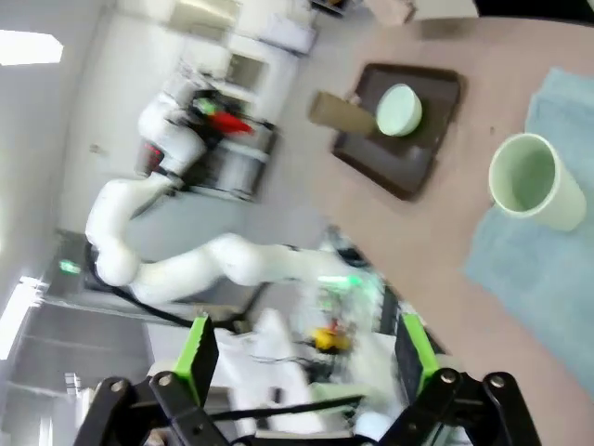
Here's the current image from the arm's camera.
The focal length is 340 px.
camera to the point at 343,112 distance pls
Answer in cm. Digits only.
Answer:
76
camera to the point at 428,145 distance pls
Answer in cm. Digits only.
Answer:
64
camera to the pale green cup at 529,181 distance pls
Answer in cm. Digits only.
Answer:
35
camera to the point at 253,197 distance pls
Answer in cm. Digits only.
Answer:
416
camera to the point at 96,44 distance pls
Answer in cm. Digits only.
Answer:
299
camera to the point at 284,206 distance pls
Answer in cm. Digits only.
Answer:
324
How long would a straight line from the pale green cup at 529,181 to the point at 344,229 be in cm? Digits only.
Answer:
54
